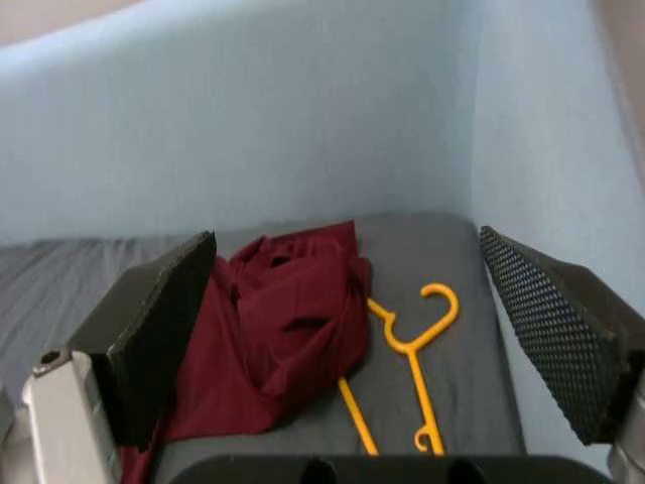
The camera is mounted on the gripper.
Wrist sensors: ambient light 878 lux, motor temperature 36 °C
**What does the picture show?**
A robot gripper is over a grey cloth surface with a crumpled dark red fabric and a yellow-orange hanger, bordered by light blue panels.

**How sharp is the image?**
Slightly soft and grainy

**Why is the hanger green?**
It isn't green; it's yellow-orange.

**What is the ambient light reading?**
The ambient light reading is 878 lux.

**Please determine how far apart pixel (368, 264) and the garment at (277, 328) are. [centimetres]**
about 18.6 cm

